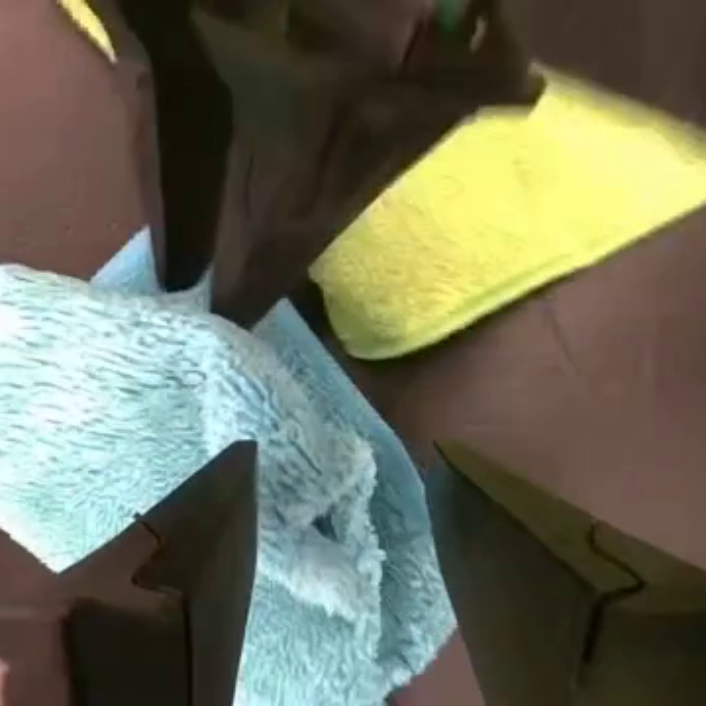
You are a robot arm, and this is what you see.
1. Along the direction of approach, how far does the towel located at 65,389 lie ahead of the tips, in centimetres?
The towel located at 65,389 is 4 cm ahead.
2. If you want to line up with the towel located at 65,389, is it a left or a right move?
Left for the towel located at 65,389.
